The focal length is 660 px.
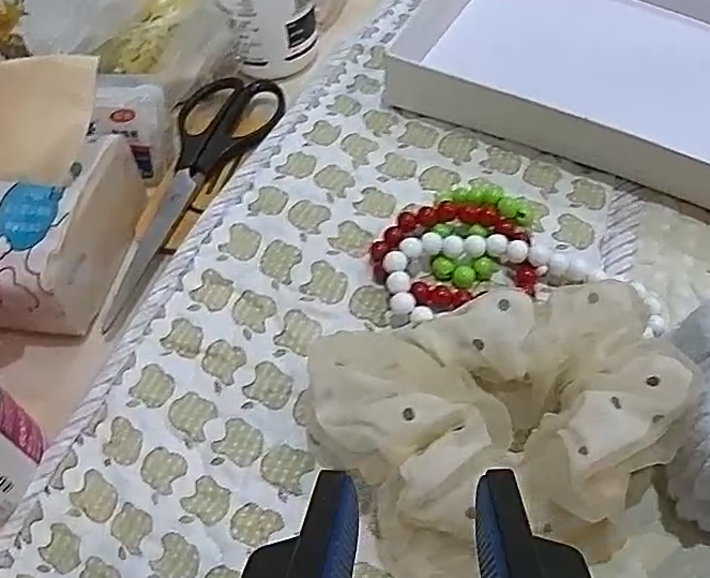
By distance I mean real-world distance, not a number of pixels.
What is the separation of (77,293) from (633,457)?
0.23 m

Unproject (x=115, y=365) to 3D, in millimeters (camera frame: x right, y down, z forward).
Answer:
(-101, 31, 263)

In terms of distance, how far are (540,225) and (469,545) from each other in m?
0.15

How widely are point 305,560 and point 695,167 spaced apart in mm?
268

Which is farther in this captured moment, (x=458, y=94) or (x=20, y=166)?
(x=458, y=94)

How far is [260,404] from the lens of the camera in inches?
9.84

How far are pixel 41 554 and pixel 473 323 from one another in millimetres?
183

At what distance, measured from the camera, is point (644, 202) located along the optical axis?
11.85 inches

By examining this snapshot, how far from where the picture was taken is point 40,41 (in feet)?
0.97

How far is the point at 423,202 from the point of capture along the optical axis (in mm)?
306

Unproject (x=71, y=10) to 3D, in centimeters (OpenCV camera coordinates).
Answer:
(-14.8, -14.3, 29.6)

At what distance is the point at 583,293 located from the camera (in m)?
0.23

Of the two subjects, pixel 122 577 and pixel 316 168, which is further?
pixel 316 168

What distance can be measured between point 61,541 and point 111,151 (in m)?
0.17

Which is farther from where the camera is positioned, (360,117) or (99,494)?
(360,117)

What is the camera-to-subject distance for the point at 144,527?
8.74 inches

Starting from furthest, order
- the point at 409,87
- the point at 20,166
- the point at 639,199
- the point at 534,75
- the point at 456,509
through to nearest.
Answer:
the point at 534,75 > the point at 409,87 > the point at 639,199 > the point at 20,166 > the point at 456,509

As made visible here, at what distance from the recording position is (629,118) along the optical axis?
334 millimetres

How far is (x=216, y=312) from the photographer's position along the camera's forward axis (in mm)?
276

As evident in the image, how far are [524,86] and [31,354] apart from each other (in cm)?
29.3

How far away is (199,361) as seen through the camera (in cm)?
26.3

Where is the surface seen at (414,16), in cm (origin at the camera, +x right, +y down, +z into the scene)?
(3.1, -15.3, 34.7)

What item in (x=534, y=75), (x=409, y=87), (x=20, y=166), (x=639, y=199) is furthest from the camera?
(x=534, y=75)
